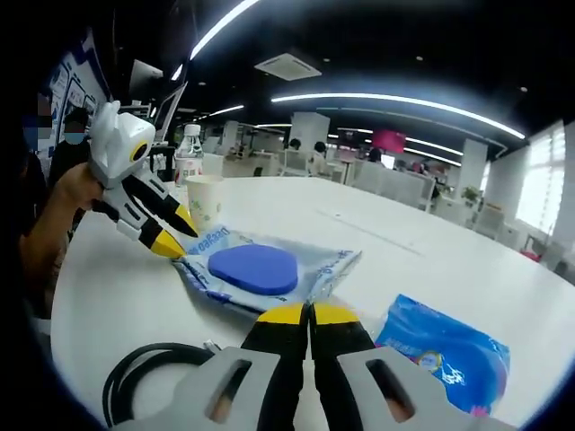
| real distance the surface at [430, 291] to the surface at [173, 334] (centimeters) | 31.4 |
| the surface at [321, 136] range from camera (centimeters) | 435.7 |
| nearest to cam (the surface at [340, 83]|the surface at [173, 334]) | surface at [173, 334] |
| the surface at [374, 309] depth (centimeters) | 18.6 |
